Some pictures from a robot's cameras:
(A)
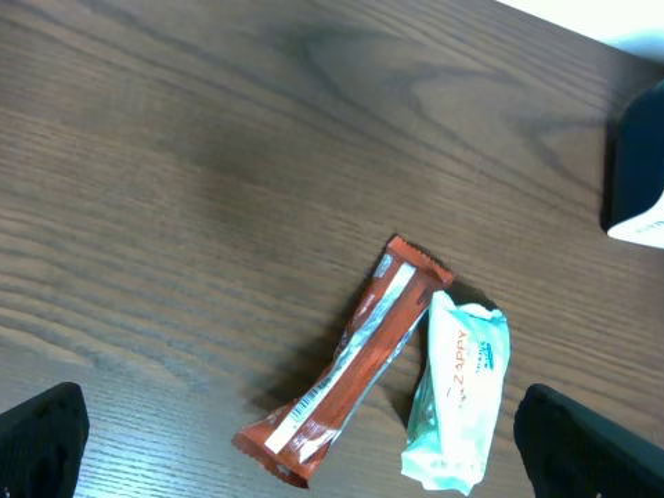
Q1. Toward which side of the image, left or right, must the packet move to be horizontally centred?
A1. Left

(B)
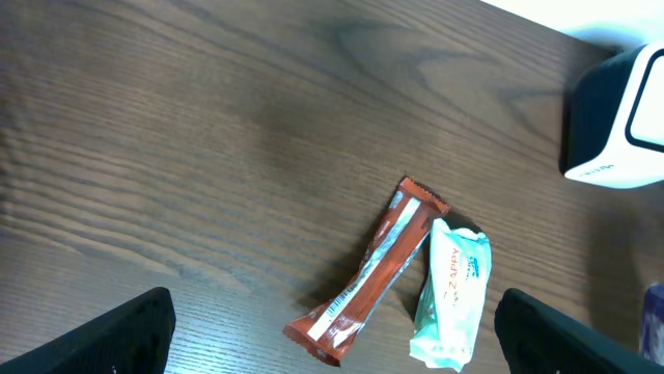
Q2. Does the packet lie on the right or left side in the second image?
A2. Right

